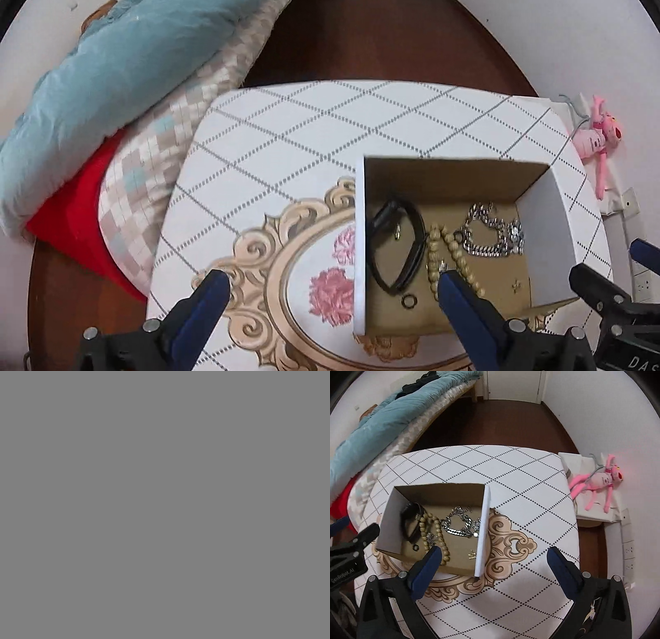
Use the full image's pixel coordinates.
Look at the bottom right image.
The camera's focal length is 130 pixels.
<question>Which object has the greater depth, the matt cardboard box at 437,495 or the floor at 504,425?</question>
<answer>floor</answer>
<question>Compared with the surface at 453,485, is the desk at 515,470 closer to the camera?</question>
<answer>No</answer>
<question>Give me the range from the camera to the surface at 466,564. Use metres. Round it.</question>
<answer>0.19</answer>
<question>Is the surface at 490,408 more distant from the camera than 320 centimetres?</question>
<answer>No</answer>
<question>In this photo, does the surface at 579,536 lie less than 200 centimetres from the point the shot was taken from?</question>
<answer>Yes</answer>
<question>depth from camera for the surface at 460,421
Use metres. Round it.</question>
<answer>1.14</answer>
